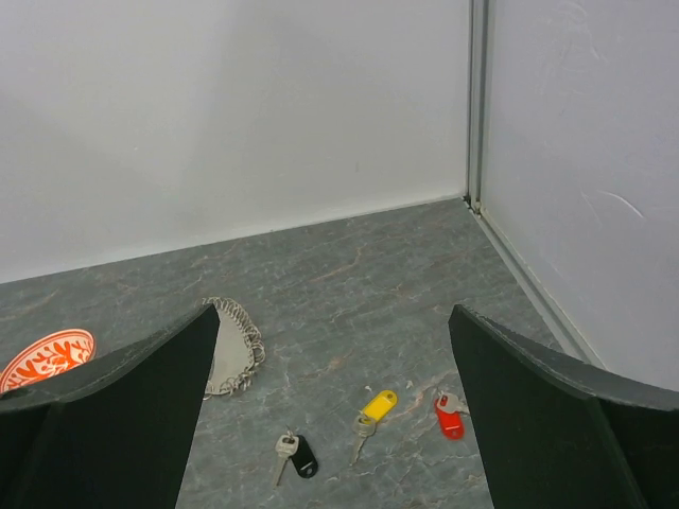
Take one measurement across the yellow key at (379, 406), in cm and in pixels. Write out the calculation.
Physical size ≈ 4.0 cm
Opposite edges: (369, 417), (394, 392)
Size in pixels = √((394 - 369)² + (417 - 392)²) = 35 px
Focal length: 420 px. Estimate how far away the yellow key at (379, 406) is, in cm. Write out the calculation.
Depth = focal length · physical size / size in pixels = 420 · 4.0 / 35 = 48.0 cm
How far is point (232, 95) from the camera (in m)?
0.667
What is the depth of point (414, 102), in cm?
70.0
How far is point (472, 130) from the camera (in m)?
0.722
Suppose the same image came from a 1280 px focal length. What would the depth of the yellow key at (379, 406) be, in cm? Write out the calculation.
Depth = focal length · physical size / size in pixels = 1280 · 4.0 / 35 = 146.3 cm
